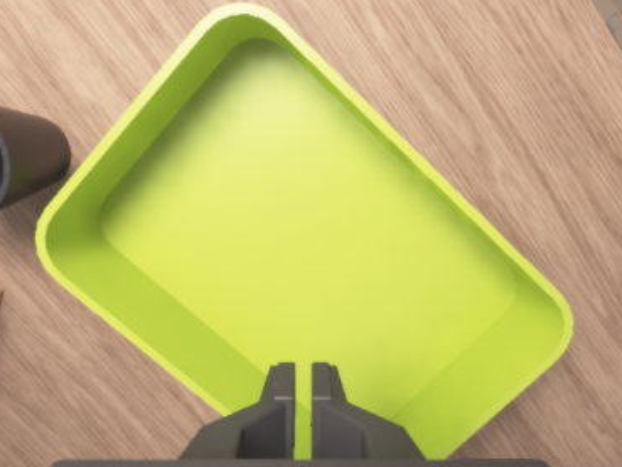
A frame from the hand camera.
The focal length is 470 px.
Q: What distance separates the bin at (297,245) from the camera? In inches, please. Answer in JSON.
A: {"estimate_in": 12.6}
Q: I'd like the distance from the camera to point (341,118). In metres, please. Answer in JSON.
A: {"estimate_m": 0.300}
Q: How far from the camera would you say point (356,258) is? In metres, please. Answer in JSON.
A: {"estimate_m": 0.321}
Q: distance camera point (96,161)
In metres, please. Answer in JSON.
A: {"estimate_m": 0.244}
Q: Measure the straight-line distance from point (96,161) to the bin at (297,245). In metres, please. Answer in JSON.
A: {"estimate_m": 0.134}
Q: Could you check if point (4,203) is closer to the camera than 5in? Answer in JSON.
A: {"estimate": false}
